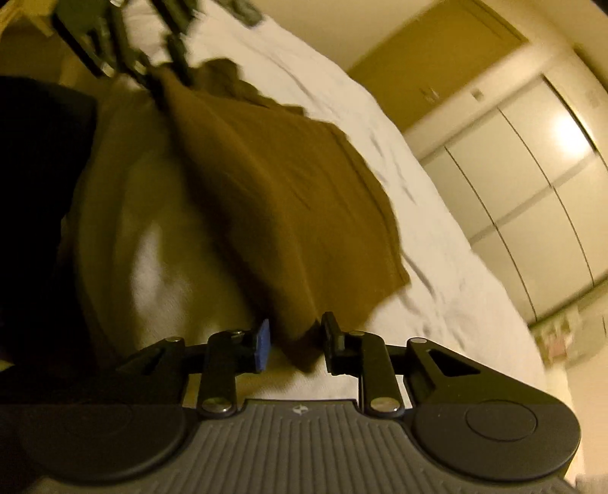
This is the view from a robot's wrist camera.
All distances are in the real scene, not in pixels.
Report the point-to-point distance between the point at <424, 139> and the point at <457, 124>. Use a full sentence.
From the point at <424, 139> to the point at <457, 124> it is 0.31 metres.
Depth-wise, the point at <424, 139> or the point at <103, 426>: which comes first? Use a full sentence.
Weighing the point at <424, 139> against the point at <103, 426> for camera distance, the nearer is the point at <103, 426>.
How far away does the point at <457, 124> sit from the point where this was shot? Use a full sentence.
The distance from the camera to the point at <457, 124> comes out to 1.81 metres.
